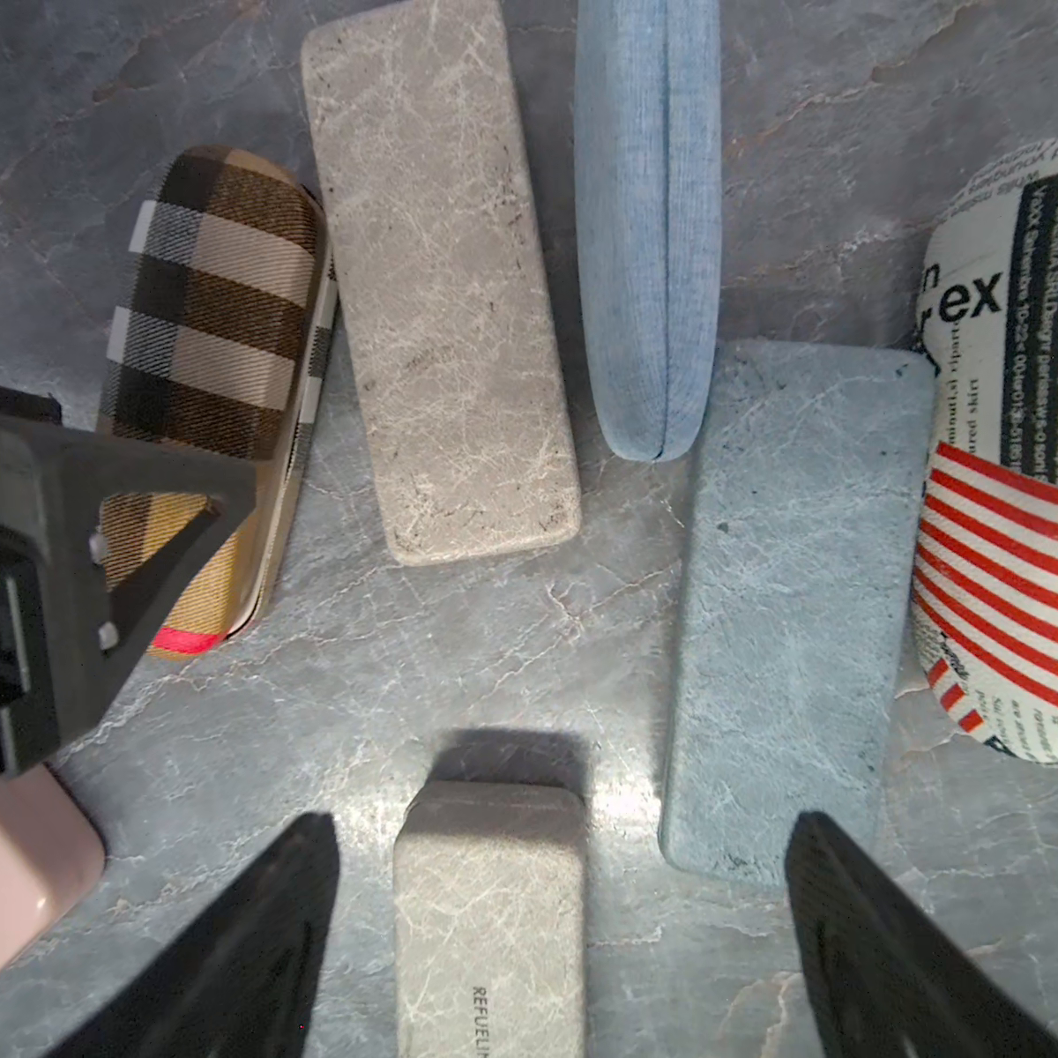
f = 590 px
Operator: how wide would u say the blue-grey case near (795, 597) is
I need it in millimetres. Roughly is fine. Tell me briefly.
Robot: roughly 67 millimeters
Operator: Check the length of the blue-grey case near (795, 597). I need it in millimetres. Roughly is fine. Tell me briefly.
Robot: About 160 millimeters, I think.
Operator: Give me the range from the camera to the newspaper-print case near (1033, 457). I need it in millimetres. Roughly is fine. Tell me briefly.
Robot: 158 millimeters, roughly.
Operator: Which is closer to where the photo was taken from, the light blue fabric case near (646, 219) or the blue-grey case near (795, 597)? Tell me briefly.
Robot: Closer: the light blue fabric case
